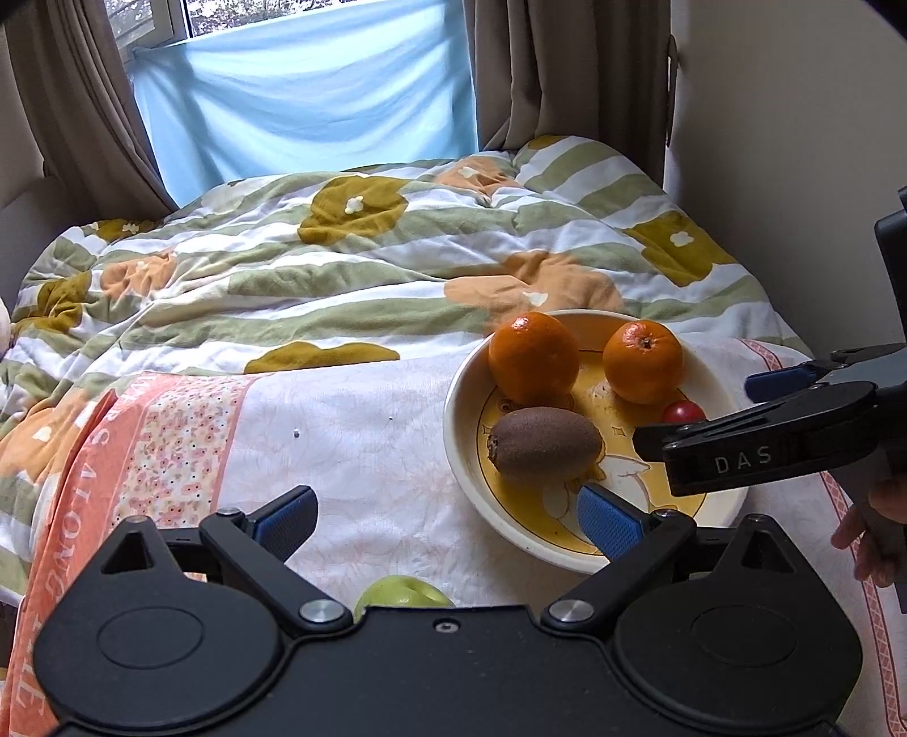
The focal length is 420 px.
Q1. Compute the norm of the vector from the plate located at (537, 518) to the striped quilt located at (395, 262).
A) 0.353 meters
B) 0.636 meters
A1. B)

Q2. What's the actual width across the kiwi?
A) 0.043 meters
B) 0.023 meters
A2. A)

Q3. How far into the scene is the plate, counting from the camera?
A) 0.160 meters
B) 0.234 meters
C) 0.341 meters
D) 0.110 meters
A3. B)

